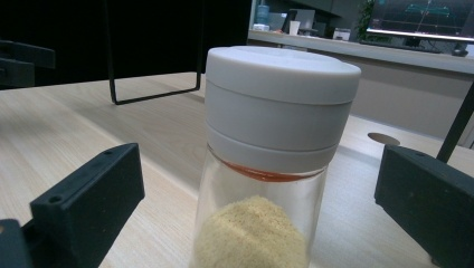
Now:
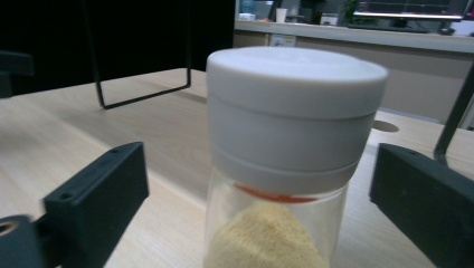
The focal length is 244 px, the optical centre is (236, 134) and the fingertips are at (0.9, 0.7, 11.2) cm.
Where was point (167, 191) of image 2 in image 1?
[168, 183]
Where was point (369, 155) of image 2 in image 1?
[369, 166]
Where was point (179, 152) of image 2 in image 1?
[182, 148]
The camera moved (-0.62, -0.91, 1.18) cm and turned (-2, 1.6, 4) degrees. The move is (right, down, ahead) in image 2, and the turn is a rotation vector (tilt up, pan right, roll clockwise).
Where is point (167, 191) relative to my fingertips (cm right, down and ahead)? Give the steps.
Match in image 1: (168, 183)
Lens distortion: small
Without the rotation = (168, 183) rotated by (2, -1.6, -4) degrees = (164, 179)
Disparity in y = 179 − 191 = -12 px
Pixels from centre = 179 − 134 = 45 px
Depth = (focal length × move down − pixels from centre × move ahead) ÷ disparity = (244 × (-0.91) − 45 × 1.18) ÷ (-12) = (-222.04 − 53.1) ÷ (-12) = -275.14 ÷ (-12) = 22.9 cm
Right of the camera = (x − centre x) × depth ÷ focal length = (167 − 236) × 22.9 ÷ 244 = -6.5 cm
Down from the camera = (y − centre y) × depth ÷ focal length = (191 − 134) × 22.9 ÷ 244 = 5.3 cm
From the fingertips = (right, down, depth) − fingertips = (-6.5, 5.3, 22.9) − (0.9, 0.7, 11.2) = (-7.4, 4.6, 11.7) cm
Between the fingers? no
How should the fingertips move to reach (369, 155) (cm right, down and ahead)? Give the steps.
Match in image 1: (369, 166)
Lens distortion: small
Without the rotation = (369, 166) rotated by (2, -1.6, -4) degrees = (361, 148)
Disparity in x = 361 − 369 = -8 px, too small to triangulate
Estimated depth ≈ 30.7 cm
Right of the camera ≈ 16.8 cm
Down from the camera ≈ 2.8 cm
From the fingertips = (right, down, depth) − fingertips = (16.8, 2.8, 30.7) − (0.9, 0.7, 11.2) = (15.9, 2.1, 19.5) cm
Between the fingers? no
